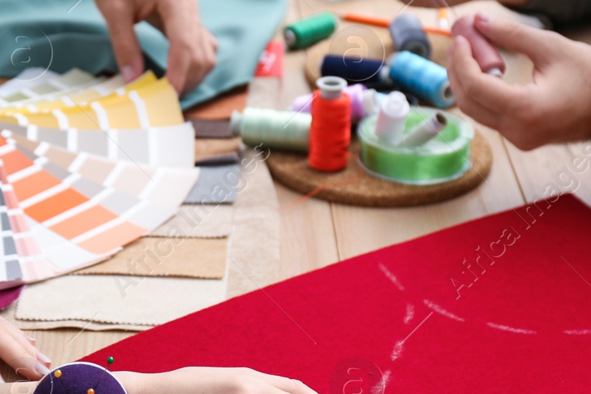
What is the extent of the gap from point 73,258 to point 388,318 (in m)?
0.36

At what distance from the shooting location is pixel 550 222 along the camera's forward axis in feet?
4.22

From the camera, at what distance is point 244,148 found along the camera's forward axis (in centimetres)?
139

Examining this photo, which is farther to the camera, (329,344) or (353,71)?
(353,71)

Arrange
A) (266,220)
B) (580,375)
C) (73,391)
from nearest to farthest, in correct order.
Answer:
(73,391) → (580,375) → (266,220)

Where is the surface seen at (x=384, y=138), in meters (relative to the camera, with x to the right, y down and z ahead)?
(0.12, -0.08, 1.36)

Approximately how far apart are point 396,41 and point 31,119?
58 centimetres

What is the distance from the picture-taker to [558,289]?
116cm

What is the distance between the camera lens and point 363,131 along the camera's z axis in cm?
138

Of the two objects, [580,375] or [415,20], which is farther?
[415,20]

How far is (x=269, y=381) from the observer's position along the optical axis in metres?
0.91

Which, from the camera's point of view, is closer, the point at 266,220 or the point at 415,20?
the point at 266,220

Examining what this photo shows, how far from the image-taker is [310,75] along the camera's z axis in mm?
1547

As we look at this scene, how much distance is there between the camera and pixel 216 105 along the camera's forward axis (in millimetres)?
1486

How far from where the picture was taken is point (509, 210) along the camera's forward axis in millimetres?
1308

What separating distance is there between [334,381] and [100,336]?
0.25 m

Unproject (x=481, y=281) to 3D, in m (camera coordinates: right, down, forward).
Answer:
(0.21, 0.09, 1.16)

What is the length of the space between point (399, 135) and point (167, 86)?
0.35 meters

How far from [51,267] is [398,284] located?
1.27ft

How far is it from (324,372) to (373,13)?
0.86 m

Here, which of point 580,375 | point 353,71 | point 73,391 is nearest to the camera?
point 73,391

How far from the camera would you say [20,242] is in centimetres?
115

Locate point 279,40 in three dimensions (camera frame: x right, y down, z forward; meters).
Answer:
(-0.03, -0.25, 1.65)
